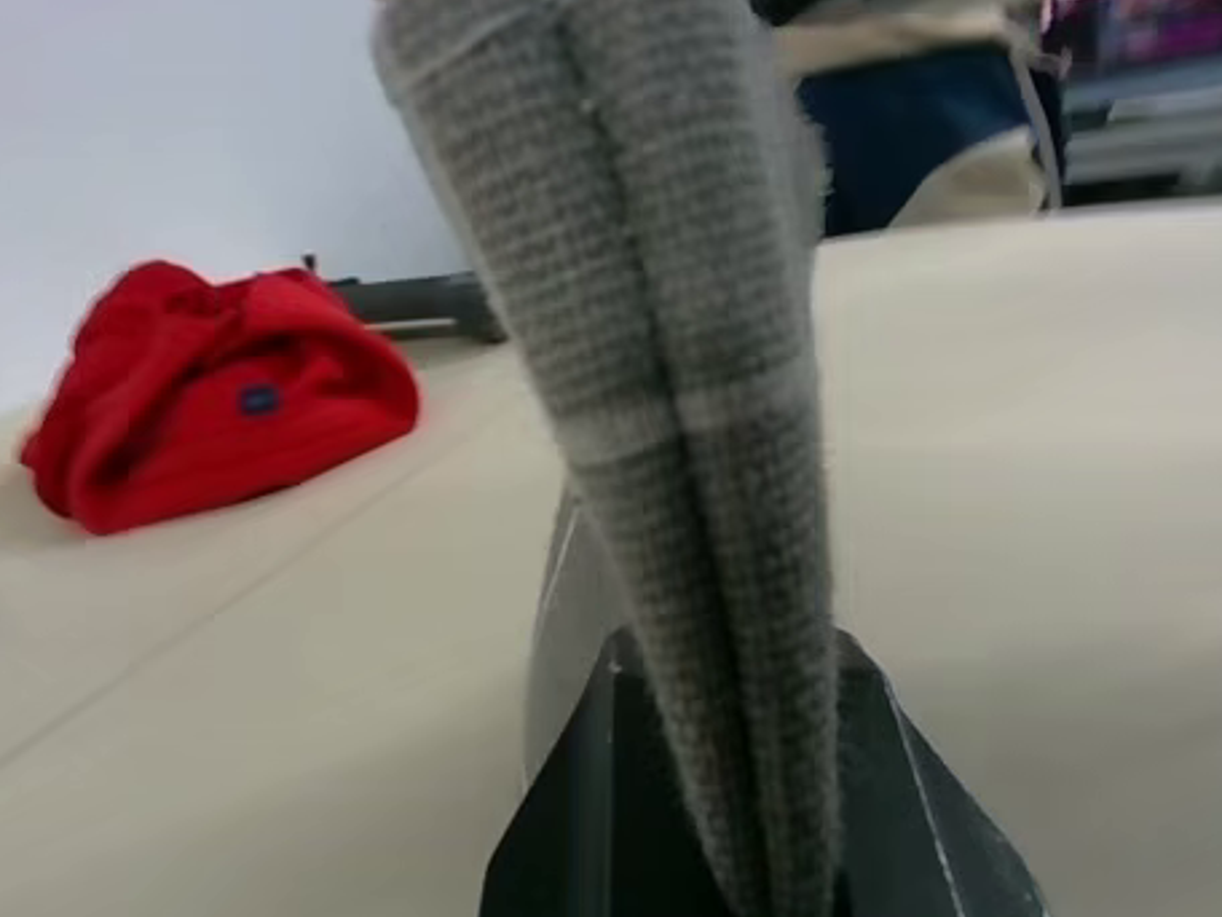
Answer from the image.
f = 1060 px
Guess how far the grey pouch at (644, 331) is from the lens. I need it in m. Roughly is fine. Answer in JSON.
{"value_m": 0.06}
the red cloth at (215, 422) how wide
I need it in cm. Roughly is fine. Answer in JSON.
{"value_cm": 15}
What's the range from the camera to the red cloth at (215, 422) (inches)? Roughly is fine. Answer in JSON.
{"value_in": 17}
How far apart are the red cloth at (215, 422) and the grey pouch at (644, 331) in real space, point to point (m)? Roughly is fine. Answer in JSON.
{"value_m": 0.41}
